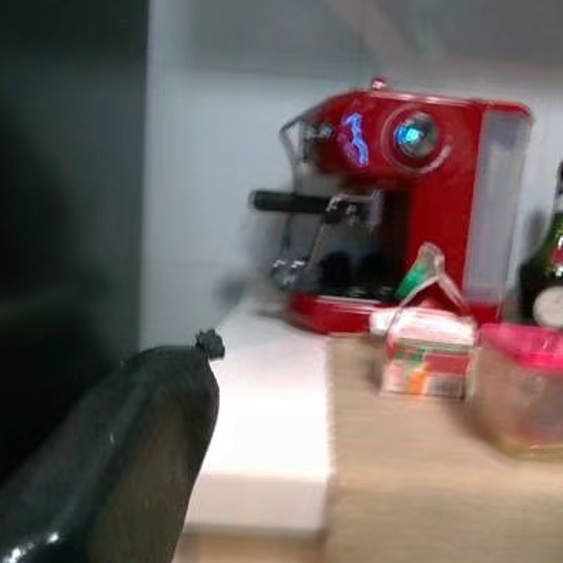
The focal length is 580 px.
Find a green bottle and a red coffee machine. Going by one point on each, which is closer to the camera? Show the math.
Green bottle: pixel (555, 278), depth ≈ 78.1 cm
Red coffee machine: pixel (422, 168), depth ≈ 64.0 cm
Compare the depths: 64.0 < 78.1
Answer: red coffee machine
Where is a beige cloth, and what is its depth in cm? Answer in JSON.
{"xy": [459, 545], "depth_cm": 30.9}
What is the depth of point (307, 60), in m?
0.849
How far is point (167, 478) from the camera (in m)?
0.077
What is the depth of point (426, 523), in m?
0.307
